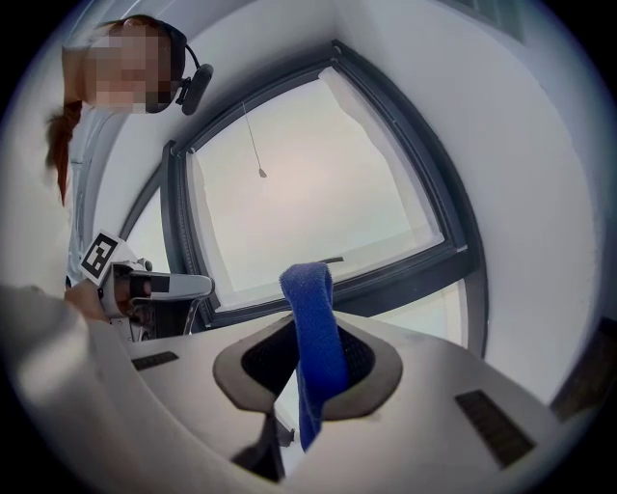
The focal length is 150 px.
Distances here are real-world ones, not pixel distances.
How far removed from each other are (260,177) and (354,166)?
300mm

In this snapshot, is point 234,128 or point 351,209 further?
point 234,128

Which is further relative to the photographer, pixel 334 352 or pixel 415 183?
pixel 415 183

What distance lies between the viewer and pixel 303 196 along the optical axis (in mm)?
414

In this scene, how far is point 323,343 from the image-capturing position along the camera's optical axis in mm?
67

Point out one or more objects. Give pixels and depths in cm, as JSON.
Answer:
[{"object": "soft blue cloth", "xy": [313, 328], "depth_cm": 7.1}]

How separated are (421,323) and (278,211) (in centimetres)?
54.3

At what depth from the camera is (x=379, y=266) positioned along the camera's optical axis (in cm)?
34.3

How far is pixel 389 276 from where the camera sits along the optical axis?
29.7 centimetres

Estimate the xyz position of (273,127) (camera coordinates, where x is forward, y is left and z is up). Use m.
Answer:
(0.433, 0.136, 0.415)

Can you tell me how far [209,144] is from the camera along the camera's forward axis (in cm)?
51.1

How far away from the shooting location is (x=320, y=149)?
39.7 cm

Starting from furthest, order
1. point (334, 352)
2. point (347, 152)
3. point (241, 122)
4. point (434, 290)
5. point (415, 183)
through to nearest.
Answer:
point (241, 122) → point (347, 152) → point (415, 183) → point (434, 290) → point (334, 352)

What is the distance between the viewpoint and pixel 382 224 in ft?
1.20

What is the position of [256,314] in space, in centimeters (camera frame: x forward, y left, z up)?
(38.5, 15.8, -20.8)

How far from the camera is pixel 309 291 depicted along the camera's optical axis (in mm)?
79

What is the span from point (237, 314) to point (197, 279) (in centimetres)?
33.1

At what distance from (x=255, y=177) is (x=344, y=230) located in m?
0.34
